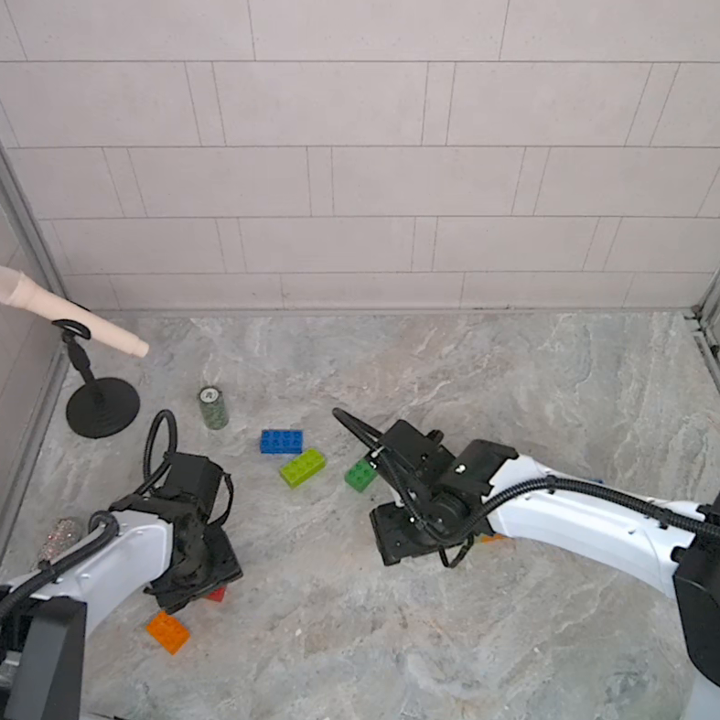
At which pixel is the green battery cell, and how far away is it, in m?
(211, 400), 1.011 m
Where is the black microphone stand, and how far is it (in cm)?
(102, 408), 105.7 cm
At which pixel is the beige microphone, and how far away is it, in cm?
(11, 285), 84.3 cm
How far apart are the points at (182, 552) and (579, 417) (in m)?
0.669
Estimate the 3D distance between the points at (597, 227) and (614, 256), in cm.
7.0
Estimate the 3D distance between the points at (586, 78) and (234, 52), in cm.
48.0
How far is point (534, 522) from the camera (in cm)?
57.3
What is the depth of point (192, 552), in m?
0.694
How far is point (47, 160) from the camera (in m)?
1.014
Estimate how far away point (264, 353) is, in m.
1.153
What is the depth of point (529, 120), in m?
0.973
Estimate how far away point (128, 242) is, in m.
1.123
